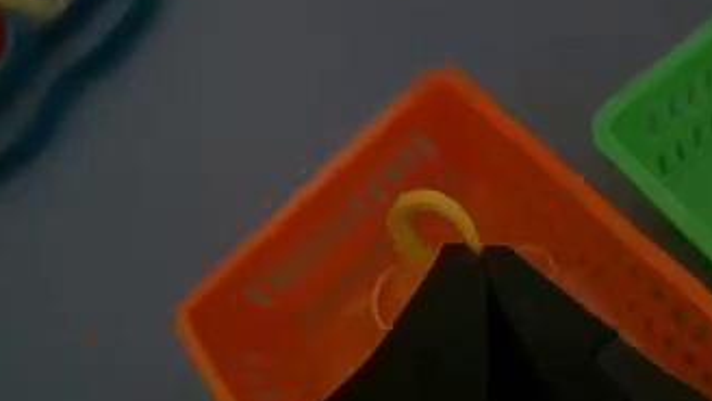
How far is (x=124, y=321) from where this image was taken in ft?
0.97

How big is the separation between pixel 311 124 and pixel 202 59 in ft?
0.24

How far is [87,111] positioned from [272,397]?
0.19 m

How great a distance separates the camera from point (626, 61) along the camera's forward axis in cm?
25.1

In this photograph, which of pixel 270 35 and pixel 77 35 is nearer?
pixel 270 35

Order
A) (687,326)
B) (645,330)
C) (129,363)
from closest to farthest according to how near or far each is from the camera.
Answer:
(687,326)
(645,330)
(129,363)

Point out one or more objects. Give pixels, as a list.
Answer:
- yellow rubber band [428,217]

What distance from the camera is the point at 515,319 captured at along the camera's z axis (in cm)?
7.9

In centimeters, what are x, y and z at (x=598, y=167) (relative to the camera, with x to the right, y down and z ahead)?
(8.5, -1.1, 24.2)

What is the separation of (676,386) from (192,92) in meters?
0.29

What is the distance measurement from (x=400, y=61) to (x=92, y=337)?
0.553 ft

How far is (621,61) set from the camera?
0.25 meters

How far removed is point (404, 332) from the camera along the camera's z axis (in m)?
0.08

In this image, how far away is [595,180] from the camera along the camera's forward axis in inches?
9.46

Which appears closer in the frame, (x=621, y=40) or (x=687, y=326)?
(x=687, y=326)

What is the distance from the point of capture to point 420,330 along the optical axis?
0.250 feet

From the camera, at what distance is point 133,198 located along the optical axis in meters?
0.32

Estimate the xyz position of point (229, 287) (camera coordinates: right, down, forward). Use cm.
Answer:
(-3.8, 2.6, 22.0)
